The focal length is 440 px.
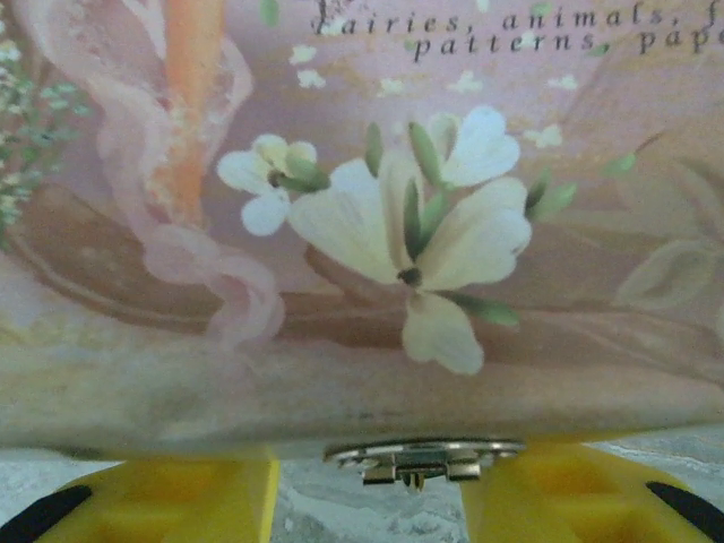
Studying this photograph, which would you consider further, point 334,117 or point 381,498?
point 381,498

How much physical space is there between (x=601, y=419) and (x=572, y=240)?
2.5 cm

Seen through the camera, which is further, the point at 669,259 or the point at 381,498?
the point at 381,498

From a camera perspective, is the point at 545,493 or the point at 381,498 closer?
the point at 545,493

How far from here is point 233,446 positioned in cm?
6.2

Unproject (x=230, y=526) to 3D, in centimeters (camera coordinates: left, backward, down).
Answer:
(2.0, -6.4, 3.7)

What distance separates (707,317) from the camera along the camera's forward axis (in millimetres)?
60

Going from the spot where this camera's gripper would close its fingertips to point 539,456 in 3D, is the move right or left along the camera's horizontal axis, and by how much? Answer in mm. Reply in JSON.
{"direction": "right", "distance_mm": 28}

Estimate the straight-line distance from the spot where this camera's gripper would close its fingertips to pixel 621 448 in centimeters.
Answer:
7.6

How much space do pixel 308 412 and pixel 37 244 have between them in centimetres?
4.4

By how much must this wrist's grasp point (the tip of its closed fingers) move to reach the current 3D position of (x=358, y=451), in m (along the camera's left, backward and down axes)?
(0.002, 0.029, -0.009)

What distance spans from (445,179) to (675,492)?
0.054 meters

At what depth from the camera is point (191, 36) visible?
0.062 meters

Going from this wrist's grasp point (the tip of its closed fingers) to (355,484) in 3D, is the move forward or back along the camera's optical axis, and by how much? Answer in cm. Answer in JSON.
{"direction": "forward", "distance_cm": 2.5}

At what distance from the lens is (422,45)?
6.2cm

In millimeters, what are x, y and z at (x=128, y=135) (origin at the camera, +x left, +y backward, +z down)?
(33, -62, -19)

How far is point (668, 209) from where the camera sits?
6.0cm

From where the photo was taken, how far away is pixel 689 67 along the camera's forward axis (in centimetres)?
6.1

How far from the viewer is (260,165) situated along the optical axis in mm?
61

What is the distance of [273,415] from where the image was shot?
0.060m

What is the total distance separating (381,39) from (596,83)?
0.031 meters

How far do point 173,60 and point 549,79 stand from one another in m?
0.053

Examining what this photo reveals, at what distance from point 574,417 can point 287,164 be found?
0.053 m

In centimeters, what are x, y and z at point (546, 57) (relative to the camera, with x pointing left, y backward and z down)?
(-2.6, -6.1, -3.0)

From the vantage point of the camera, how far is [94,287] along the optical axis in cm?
6.0
